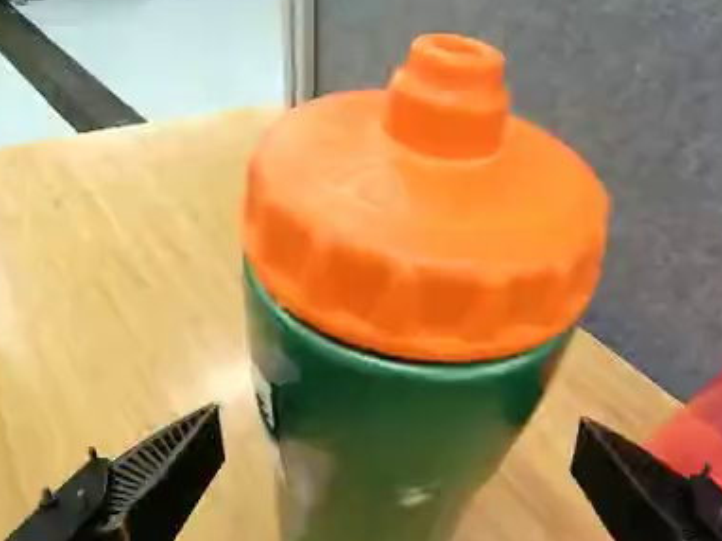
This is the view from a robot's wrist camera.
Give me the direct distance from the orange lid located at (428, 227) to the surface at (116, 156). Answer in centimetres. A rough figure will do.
49

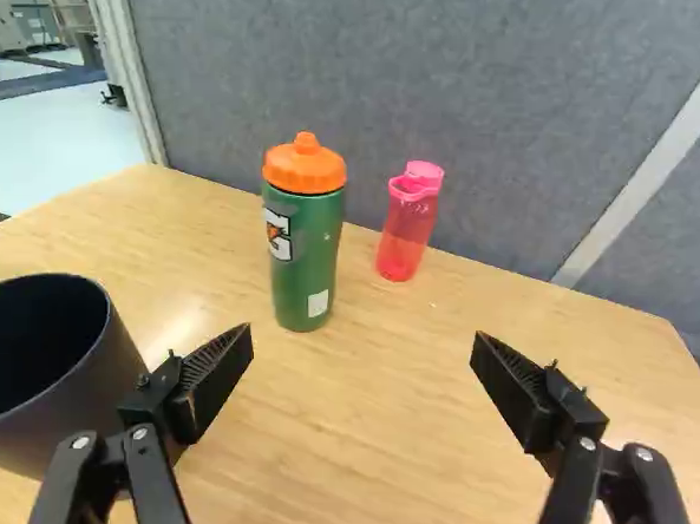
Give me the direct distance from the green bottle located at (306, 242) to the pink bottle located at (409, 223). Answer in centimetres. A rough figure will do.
16

